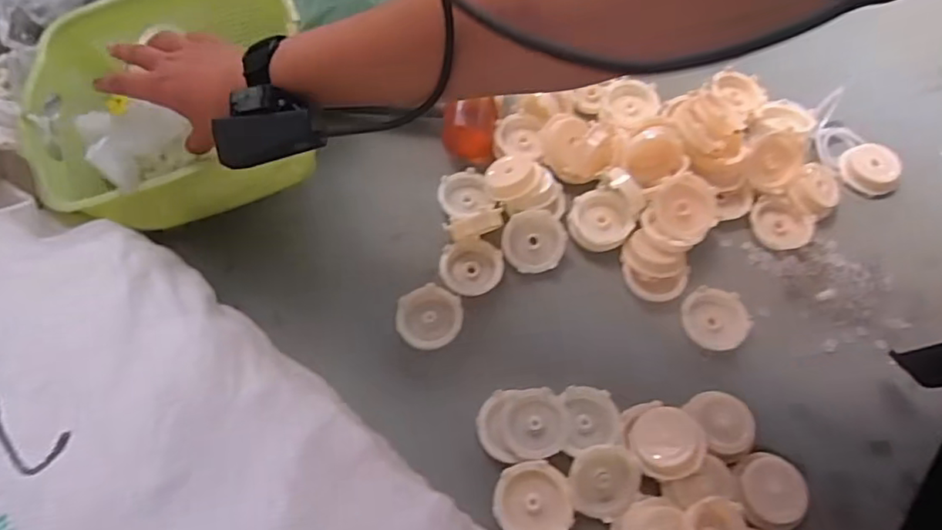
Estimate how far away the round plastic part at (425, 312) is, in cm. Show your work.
Edges: (395, 316), (463, 316)
True span ≈ 6.3 cm
Span in the image = 463 - 395 = 68 px
Focal length ≈ 590 px
Depth = focal length * true span / span in the image = 590 * 6.3 / 68 = 54.7 cm
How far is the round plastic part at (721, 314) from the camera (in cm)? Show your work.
Edges: (680, 321), (752, 321)
True span ≈ 6.6 cm
Span in the image = 752 - 680 = 72 px
Depth = focal length * true span / span in the image = 590 * 6.6 / 72 = 54.1 cm
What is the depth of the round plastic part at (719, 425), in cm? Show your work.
Edges: (704, 391), (745, 453)
True span ≈ 6.2 cm
Span in the image = sqrt((745 - 704)^2 + (453 - 391)^2) = 74 px
Depth = focal length * true span / span in the image = 590 * 6.2 / 74 = 49.4 cm
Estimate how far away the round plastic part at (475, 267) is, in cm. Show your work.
Edges: (438, 267), (505, 267)
True span ≈ 6.4 cm
Span in the image = 505 - 438 = 67 px
Depth = focal length * true span / span in the image = 590 * 6.4 / 67 = 56.4 cm
